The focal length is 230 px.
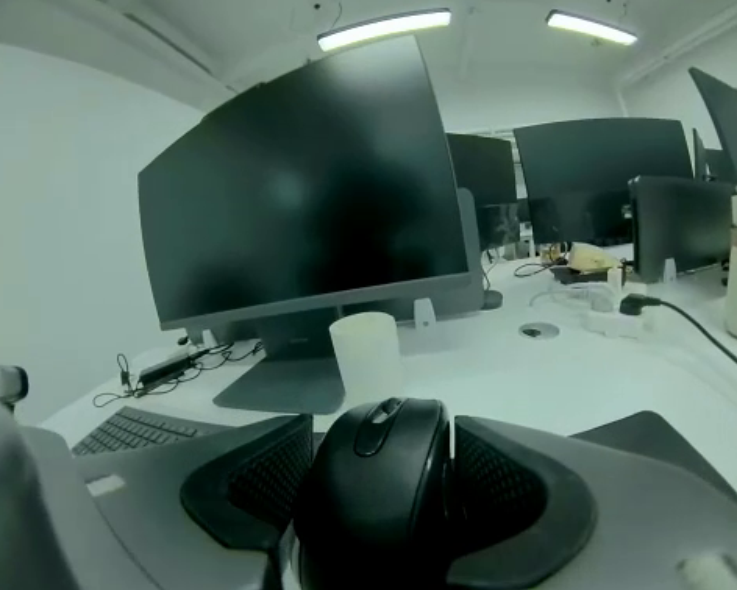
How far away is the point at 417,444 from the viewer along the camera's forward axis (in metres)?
0.07

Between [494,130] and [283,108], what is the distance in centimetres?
337.0

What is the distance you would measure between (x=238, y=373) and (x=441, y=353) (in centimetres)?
37.2

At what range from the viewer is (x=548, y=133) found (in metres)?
0.51

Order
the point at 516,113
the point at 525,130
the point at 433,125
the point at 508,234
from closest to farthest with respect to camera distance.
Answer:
the point at 433,125 → the point at 525,130 → the point at 508,234 → the point at 516,113

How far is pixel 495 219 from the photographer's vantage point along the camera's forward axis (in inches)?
27.71

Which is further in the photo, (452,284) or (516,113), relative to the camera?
(516,113)

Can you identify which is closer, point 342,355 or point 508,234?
point 342,355

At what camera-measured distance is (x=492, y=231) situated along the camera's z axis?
711mm

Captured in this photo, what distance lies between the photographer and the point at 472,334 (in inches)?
14.83

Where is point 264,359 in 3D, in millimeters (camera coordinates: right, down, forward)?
(-200, 123, 423)

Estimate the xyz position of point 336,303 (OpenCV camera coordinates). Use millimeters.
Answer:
(-38, 10, 277)

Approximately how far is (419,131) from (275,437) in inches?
11.13

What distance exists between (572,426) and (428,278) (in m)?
0.20

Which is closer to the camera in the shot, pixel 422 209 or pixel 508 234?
pixel 422 209

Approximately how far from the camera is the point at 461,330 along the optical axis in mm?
403

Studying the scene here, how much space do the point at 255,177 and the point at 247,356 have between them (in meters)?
0.37

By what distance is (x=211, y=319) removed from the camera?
33.2cm

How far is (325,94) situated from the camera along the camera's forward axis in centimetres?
23.4

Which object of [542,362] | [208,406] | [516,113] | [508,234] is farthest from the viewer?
[516,113]

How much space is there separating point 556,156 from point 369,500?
0.86 m

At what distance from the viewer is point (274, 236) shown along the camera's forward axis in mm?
280

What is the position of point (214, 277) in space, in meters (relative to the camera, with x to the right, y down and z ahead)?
(-0.227, -0.028, 0.316)
